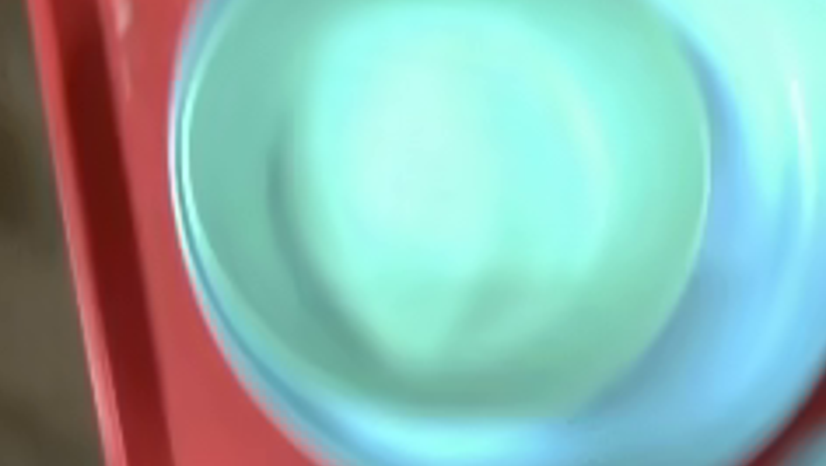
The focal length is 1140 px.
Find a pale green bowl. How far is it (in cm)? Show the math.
Position in the image: (442, 141)
Opposite edges: (176, 159), (708, 159)
Size in pixels = 708 - 176 = 532 px
Real size: about 14.3 cm
Depth = focal length * real size / size in pixels = 1140 * 14.3 / 532 = 30.6 cm
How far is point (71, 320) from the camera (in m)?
0.287
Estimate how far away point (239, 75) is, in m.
0.279
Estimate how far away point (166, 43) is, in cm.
28.8
